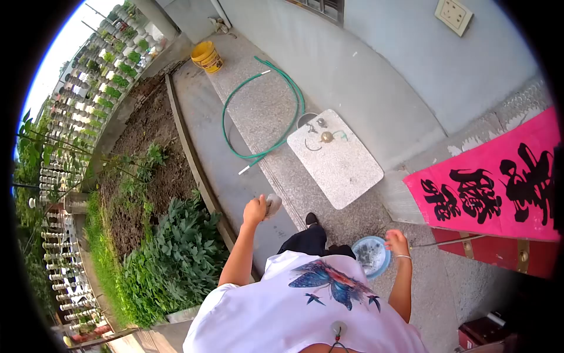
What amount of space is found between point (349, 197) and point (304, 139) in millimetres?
481

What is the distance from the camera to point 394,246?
479 millimetres

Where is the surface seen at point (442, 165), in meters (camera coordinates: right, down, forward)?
(0.560, -0.082, 0.484)

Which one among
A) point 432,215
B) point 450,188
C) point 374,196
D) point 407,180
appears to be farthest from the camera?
point 374,196

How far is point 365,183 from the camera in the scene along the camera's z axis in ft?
3.553

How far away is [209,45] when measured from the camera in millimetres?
1425

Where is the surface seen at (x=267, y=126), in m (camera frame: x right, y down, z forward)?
(-0.201, -0.558, 1.577)

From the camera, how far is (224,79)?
1749 millimetres

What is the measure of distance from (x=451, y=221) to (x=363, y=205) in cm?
84.5

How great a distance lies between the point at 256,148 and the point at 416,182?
4.233 ft

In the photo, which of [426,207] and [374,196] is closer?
[426,207]

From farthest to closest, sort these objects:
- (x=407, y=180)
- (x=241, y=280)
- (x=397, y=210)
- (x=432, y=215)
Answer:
(x=397, y=210)
(x=407, y=180)
(x=432, y=215)
(x=241, y=280)

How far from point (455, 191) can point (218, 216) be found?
1724 millimetres

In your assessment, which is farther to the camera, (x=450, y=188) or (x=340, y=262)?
(x=450, y=188)

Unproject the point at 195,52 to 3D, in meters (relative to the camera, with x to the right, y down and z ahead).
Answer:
(-1.111, -1.599, 1.476)

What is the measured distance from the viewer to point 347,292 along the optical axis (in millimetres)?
267

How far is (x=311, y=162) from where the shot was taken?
3.857 feet

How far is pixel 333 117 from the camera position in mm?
1146

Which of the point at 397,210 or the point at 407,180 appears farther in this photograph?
the point at 397,210

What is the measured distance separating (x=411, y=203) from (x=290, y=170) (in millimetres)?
973

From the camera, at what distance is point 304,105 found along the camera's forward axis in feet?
5.109

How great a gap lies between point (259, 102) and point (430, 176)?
158.6 centimetres

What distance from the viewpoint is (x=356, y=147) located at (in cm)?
110.4
